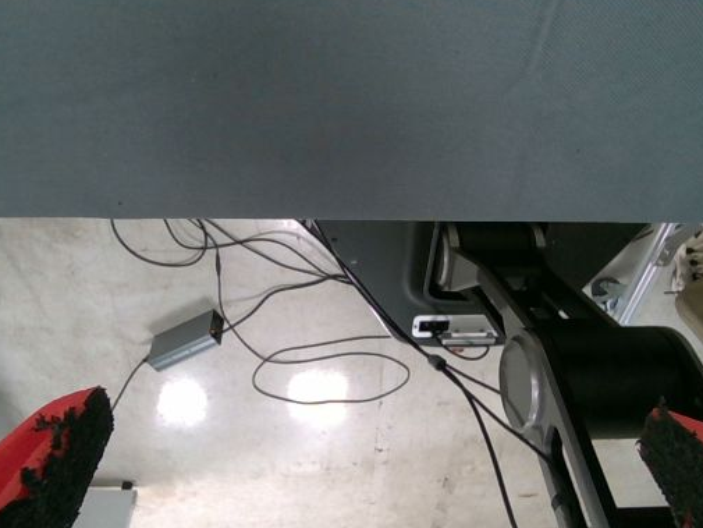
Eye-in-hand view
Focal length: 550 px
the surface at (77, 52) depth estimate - 20cm
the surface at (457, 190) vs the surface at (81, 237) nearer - the surface at (457, 190)
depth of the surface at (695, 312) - 136cm
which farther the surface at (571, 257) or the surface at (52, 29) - the surface at (571, 257)
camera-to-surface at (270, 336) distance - 157cm
